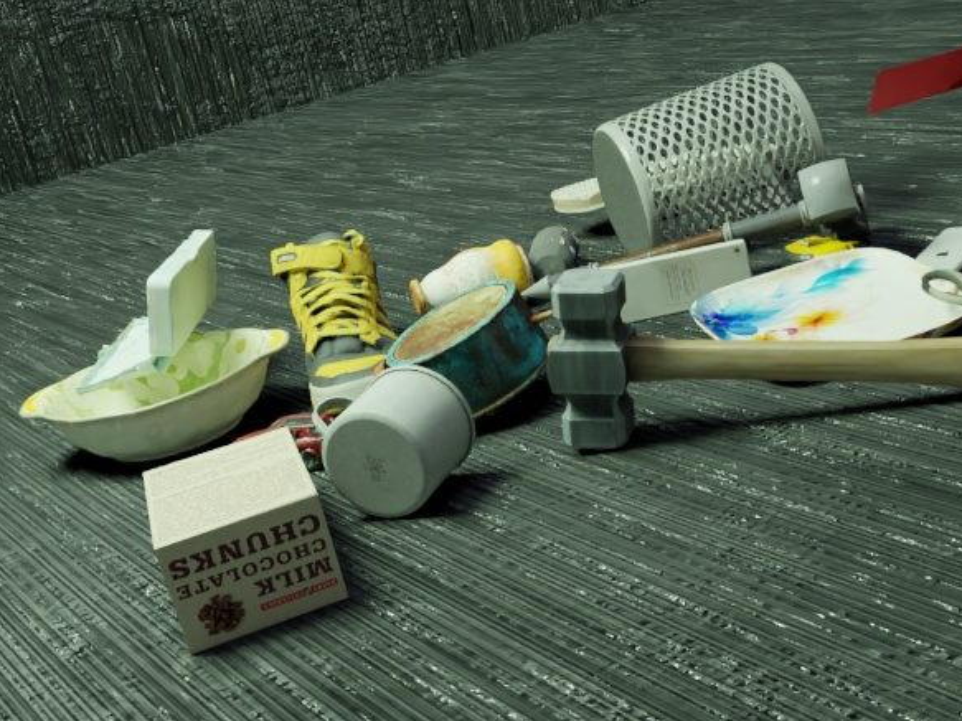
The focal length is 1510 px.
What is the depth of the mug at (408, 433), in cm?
101.9
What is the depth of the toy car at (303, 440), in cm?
113.3
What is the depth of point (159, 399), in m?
1.220
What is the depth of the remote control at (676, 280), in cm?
128.8
